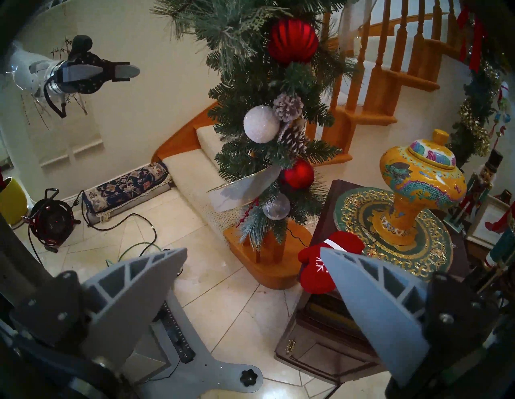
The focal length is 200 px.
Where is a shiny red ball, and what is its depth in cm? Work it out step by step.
Pixel: (299, 176)
Endpoints: (288, 184), (312, 166)
Size in pixels = √((312 - 288)² + (184 - 166)²) = 30 px
True size ≈ 6.7 cm
Distance from the camera = focal length × true size / size in pixels = 200 × 6.7 / 30 = 44.7 cm
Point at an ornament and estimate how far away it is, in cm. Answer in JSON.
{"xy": [294, 40], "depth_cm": 24.9}
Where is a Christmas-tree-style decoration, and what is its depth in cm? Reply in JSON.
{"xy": [274, 61], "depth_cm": 29.1}
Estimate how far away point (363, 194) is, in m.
0.450
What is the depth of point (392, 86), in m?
0.723
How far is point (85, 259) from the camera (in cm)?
106.1
